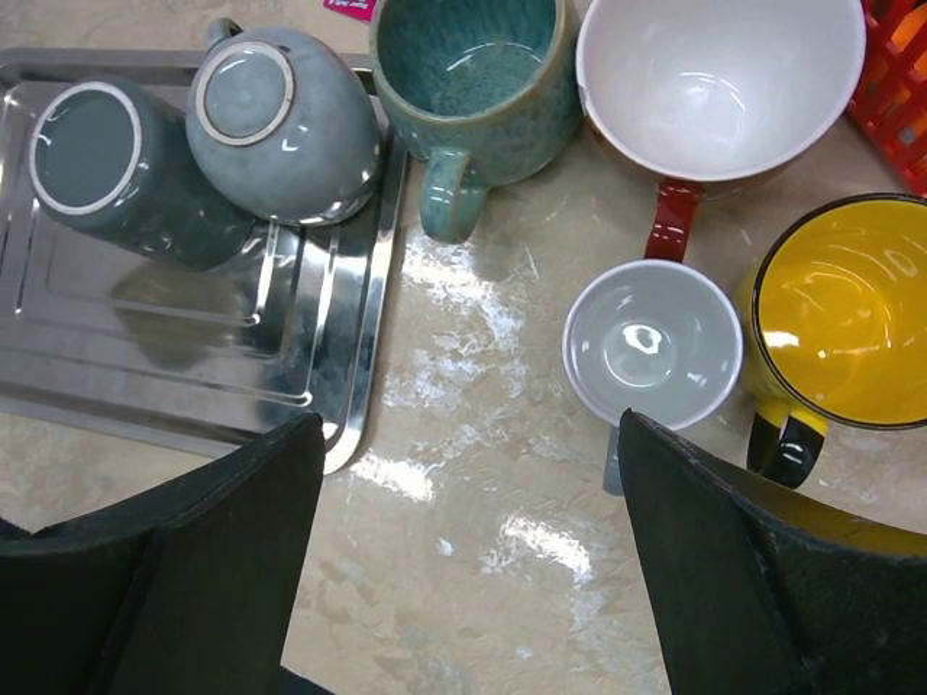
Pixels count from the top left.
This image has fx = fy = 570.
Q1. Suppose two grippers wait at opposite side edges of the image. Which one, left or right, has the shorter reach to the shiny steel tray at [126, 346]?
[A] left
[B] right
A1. A

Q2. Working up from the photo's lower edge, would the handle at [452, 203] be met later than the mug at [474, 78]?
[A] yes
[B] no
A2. B

